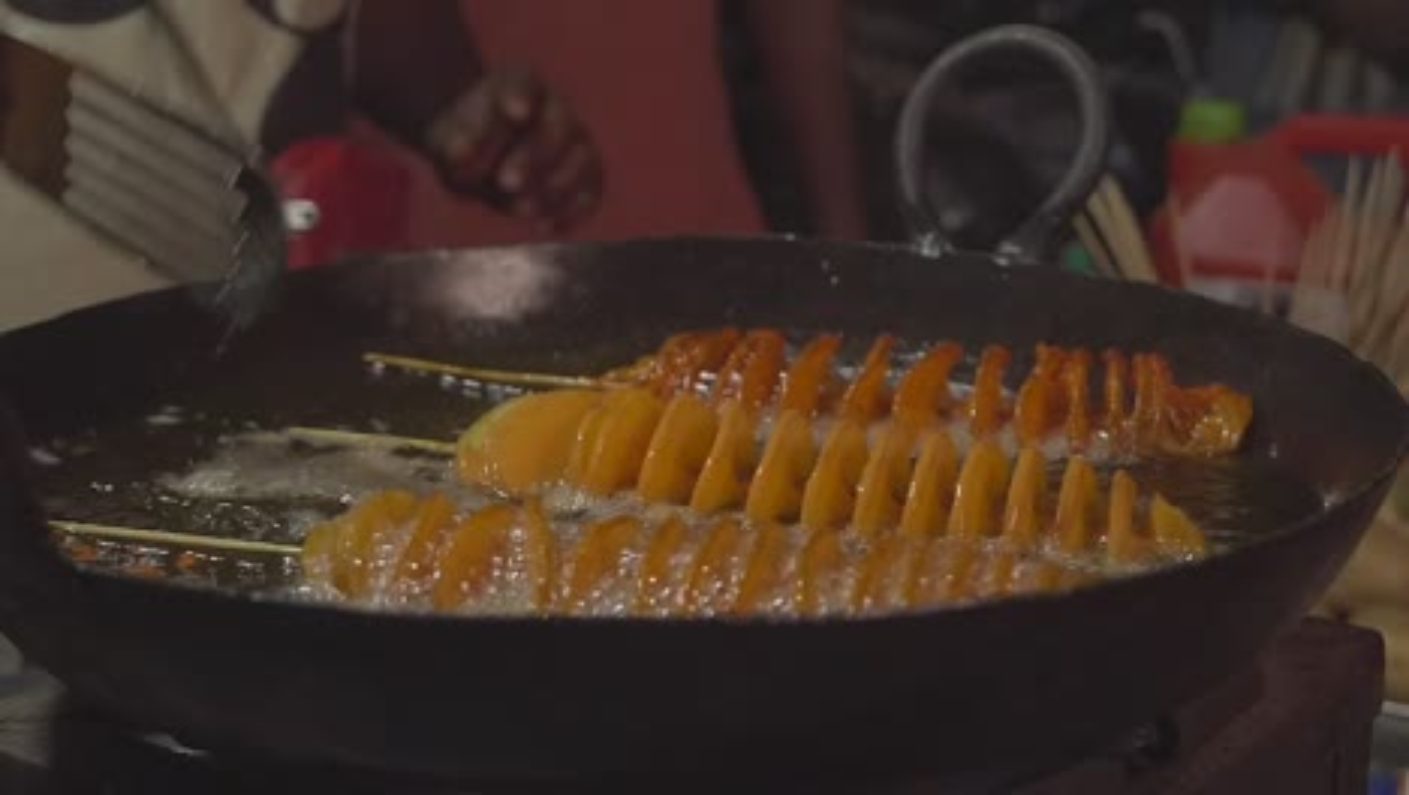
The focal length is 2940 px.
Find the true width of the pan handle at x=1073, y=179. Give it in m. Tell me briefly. It measures about 0.067m.
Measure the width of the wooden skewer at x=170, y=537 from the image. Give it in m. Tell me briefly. It's about 0.003m across.
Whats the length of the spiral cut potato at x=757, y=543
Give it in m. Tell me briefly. Estimated 0.234m.
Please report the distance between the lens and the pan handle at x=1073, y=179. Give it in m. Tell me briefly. Roughly 0.964m from the viewpoint.
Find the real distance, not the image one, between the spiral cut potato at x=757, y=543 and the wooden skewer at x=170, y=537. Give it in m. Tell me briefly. About 0.170m.
